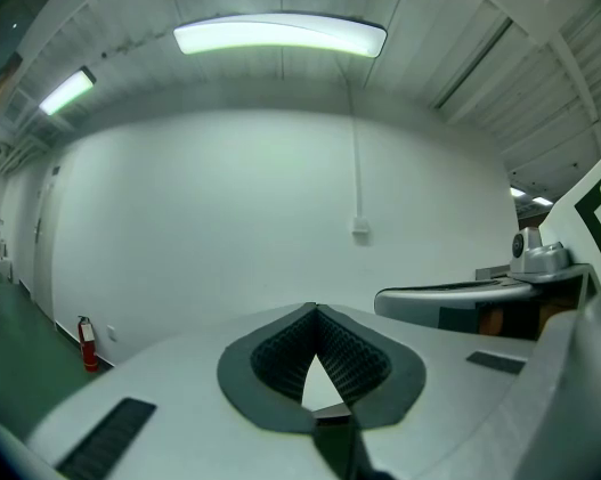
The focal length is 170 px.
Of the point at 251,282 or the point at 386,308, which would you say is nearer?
the point at 386,308

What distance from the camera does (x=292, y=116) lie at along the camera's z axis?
1.048 metres

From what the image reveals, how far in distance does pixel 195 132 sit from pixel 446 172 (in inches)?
78.17

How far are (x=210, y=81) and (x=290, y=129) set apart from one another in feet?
3.249

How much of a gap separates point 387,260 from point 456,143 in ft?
4.624

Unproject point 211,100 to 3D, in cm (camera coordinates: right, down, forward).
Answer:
(-74.5, -109.7, 104.9)

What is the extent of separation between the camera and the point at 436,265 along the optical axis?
97.2 cm

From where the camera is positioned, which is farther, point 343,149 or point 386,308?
point 343,149

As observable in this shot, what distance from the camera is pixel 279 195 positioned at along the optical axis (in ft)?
3.230

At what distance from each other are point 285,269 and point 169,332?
2.780 feet

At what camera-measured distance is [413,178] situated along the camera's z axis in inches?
40.56

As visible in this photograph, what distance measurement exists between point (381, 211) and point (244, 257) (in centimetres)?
86.4

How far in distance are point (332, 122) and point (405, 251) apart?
3.379 ft

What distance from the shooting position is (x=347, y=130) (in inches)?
41.37

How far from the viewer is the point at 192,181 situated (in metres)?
0.977

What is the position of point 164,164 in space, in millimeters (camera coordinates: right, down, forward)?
(-976, -506, 984)

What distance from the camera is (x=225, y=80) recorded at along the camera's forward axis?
1.078m

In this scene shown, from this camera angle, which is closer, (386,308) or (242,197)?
(386,308)

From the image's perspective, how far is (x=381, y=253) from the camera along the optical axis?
3.175 ft

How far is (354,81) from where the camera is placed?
1073 mm

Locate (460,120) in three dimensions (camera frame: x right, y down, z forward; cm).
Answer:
(173.0, -126.6, 114.1)
